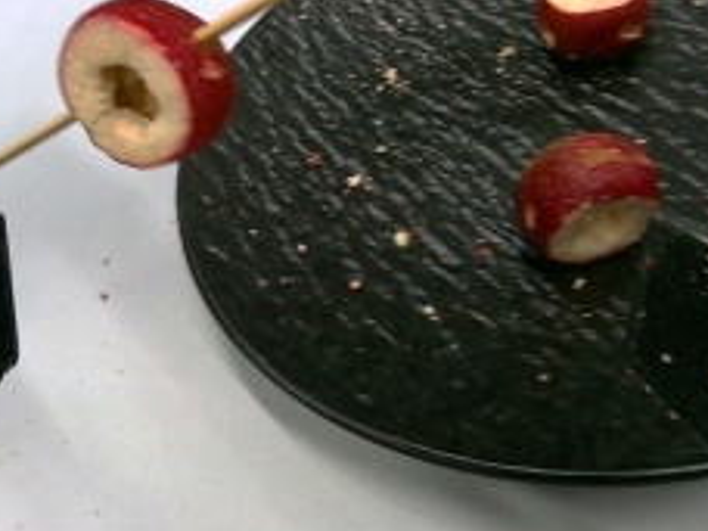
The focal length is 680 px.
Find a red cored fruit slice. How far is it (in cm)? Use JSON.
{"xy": [588, 187], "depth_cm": 14.9}
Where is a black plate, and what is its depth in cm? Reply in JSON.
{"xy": [454, 355], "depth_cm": 15.4}
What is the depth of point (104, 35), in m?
0.118
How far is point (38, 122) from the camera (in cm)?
30.3
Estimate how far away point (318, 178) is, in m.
0.208
